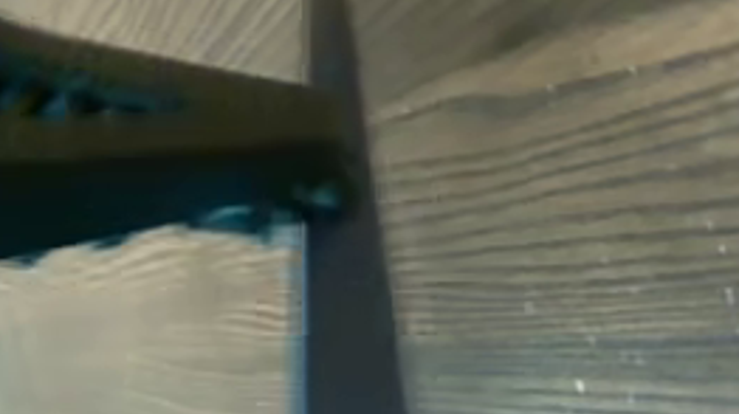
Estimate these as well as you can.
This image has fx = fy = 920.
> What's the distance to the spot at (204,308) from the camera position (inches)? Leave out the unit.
16.1
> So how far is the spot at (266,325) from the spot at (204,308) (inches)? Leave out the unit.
2.2
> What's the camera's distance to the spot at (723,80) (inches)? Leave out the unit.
7.1
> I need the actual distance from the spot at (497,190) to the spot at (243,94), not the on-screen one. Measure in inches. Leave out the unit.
6.3
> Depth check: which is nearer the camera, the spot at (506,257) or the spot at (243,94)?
spot at (243,94)
